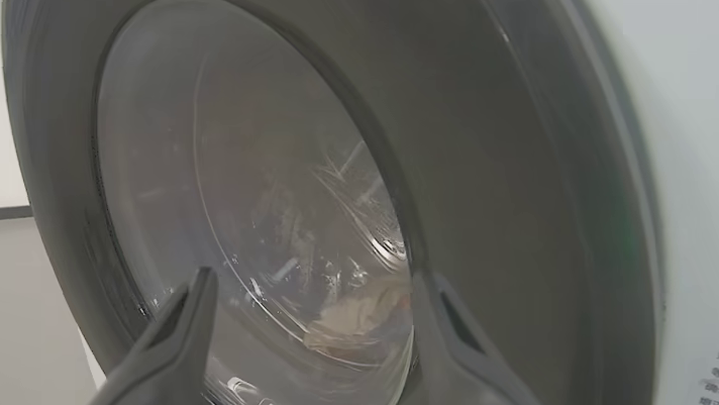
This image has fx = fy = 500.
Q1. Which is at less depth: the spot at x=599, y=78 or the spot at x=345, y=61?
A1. Out of the spot at x=599, y=78 and the spot at x=345, y=61, closest to the camera is the spot at x=599, y=78.

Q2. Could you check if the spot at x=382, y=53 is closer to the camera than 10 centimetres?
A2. No.

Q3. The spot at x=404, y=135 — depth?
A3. Relative to the camera, the spot at x=404, y=135 sits at a depth of 18.9 centimetres.

